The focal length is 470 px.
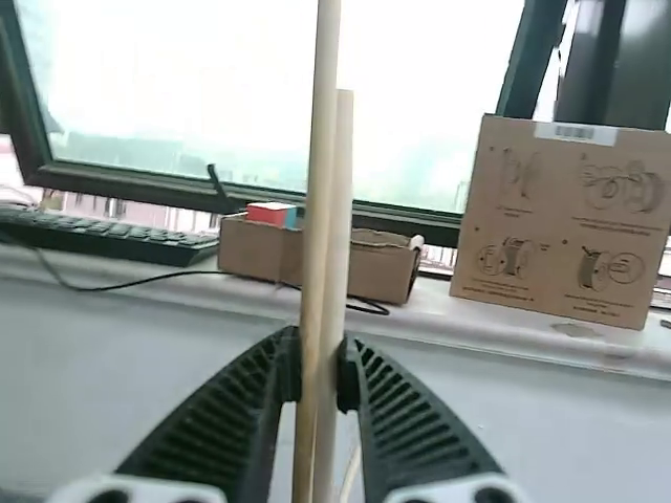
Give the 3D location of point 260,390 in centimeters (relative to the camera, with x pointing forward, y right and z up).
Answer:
(10.2, -1.9, -3.0)

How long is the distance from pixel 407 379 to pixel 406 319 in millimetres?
311

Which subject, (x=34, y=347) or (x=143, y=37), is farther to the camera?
(x=143, y=37)

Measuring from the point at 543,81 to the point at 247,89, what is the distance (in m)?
0.419

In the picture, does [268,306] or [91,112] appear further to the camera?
[91,112]

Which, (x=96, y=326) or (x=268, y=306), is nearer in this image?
(x=268, y=306)

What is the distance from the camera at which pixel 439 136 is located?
685 mm

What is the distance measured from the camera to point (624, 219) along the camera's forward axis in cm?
43.2

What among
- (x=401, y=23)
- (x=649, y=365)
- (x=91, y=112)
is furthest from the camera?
(x=91, y=112)

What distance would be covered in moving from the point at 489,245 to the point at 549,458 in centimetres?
21.1

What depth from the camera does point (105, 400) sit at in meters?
0.492

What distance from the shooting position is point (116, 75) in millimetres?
749

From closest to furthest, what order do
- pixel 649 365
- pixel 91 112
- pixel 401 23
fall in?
1. pixel 649 365
2. pixel 401 23
3. pixel 91 112

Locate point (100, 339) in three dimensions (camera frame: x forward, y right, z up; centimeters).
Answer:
(48.3, -25.3, -8.8)

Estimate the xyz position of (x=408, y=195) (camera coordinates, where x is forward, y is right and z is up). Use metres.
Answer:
(0.715, 0.090, 0.086)

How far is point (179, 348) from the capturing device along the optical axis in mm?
476

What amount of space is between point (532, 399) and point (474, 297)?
108 mm

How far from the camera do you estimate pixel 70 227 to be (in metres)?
0.468

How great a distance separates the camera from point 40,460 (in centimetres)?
50.7

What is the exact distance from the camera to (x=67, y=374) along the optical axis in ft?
1.614

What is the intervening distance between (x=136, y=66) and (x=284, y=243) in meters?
0.501

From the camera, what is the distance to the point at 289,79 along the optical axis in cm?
70.7

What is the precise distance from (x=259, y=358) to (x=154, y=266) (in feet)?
1.221
